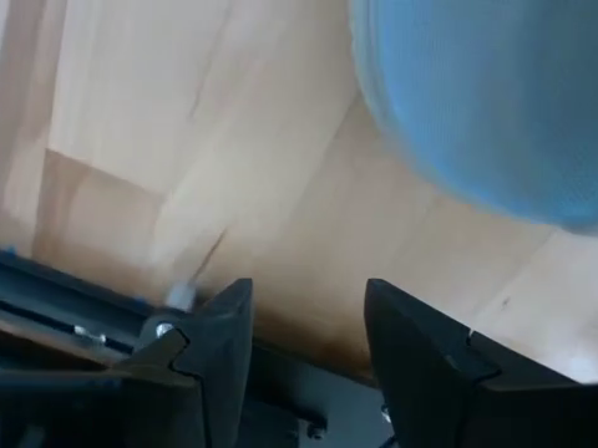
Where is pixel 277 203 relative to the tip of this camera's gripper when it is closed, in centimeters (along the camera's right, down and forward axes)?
(-1.2, -2.8, 4.6)

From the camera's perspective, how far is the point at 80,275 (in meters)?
0.179

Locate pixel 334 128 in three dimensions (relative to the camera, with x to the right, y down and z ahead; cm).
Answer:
(1.2, -3.3, 13.9)

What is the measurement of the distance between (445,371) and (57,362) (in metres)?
0.189

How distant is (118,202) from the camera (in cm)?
15.7

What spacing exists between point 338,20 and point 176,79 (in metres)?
0.055

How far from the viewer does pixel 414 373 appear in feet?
0.264

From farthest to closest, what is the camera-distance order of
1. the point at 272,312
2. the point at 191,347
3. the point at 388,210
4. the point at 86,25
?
1. the point at 272,312
2. the point at 388,210
3. the point at 86,25
4. the point at 191,347

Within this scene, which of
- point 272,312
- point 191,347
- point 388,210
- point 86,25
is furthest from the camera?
point 272,312

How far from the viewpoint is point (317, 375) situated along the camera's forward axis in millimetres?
163

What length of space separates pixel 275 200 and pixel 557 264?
0.116 m

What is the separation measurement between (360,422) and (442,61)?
0.490 ft

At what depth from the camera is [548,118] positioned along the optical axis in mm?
134

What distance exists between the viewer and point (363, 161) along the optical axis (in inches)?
5.72

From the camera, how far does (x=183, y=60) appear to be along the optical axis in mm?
128

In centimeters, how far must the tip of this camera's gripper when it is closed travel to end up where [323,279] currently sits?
6.6

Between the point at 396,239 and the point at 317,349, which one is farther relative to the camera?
the point at 317,349

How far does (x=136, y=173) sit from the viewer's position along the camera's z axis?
150mm

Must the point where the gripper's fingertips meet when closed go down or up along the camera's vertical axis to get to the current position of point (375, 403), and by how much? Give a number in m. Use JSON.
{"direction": "down", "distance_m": 0.056}

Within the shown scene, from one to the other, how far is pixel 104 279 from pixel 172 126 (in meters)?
0.085

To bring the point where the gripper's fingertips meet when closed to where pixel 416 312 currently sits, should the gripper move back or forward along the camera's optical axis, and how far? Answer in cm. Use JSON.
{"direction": "back", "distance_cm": 2.5}

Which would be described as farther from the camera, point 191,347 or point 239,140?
point 239,140

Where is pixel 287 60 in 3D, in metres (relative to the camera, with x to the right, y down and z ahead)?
(-0.004, -0.052, 0.128)

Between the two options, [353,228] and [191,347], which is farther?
[353,228]

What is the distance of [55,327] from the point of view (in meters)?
0.161

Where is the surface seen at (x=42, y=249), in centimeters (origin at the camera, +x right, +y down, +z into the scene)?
(-11.4, 1.1, 17.1)

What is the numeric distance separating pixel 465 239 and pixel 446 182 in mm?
28
